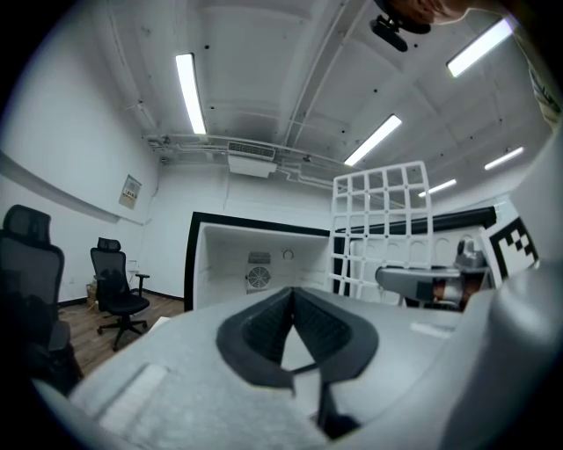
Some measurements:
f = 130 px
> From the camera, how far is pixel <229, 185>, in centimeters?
275.9 centimeters
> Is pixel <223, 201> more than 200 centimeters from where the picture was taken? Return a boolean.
True
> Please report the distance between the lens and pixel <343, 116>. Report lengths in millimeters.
1944 millimeters
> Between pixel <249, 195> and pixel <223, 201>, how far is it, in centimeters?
58.7 centimeters
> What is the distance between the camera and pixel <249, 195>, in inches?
111.7 inches
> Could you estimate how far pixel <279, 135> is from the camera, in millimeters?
2329 millimeters
